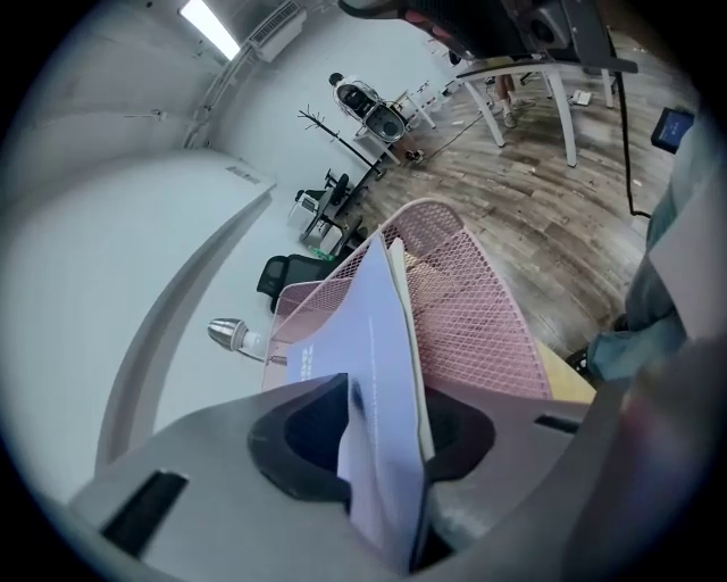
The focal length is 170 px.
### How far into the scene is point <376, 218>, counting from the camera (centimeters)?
Approximately 239.2 centimeters.

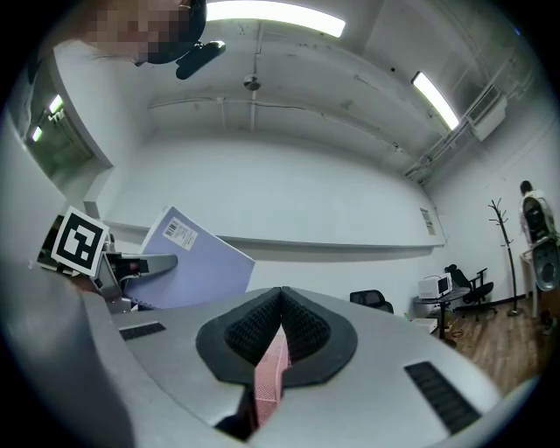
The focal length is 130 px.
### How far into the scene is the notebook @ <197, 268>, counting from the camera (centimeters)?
Approximately 24.2 centimeters.

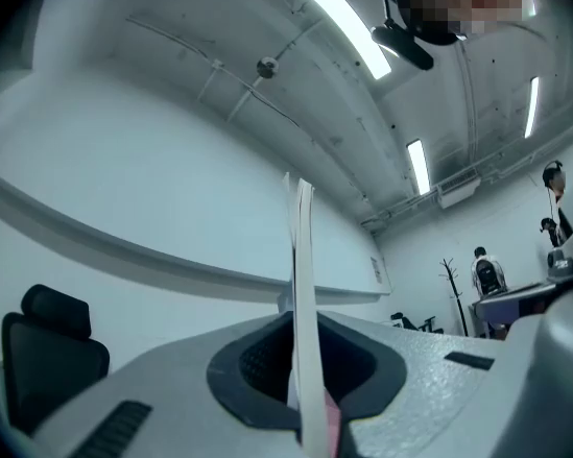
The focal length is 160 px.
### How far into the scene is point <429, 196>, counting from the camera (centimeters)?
Approximately 271.6 centimeters.

